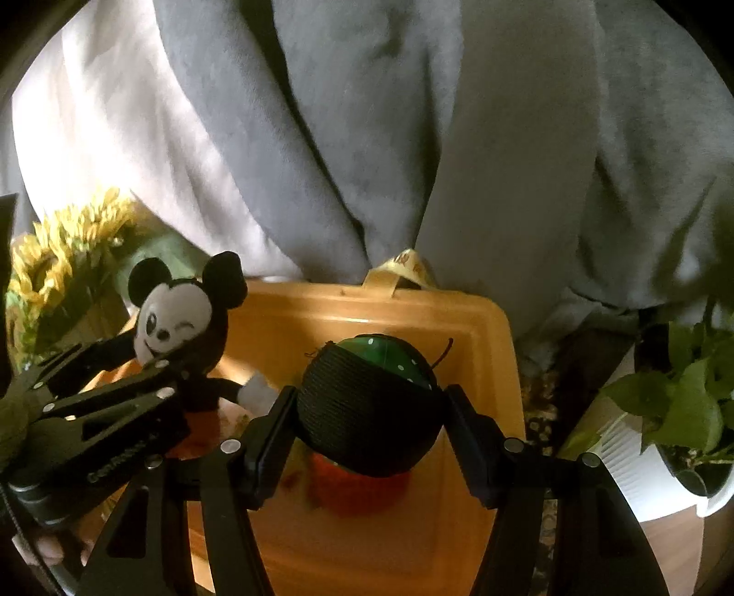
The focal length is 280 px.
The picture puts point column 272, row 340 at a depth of 220 mm.
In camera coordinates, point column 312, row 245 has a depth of 216 mm.
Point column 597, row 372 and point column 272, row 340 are 317 mm apart.
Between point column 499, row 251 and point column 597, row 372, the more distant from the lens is point column 597, row 372.
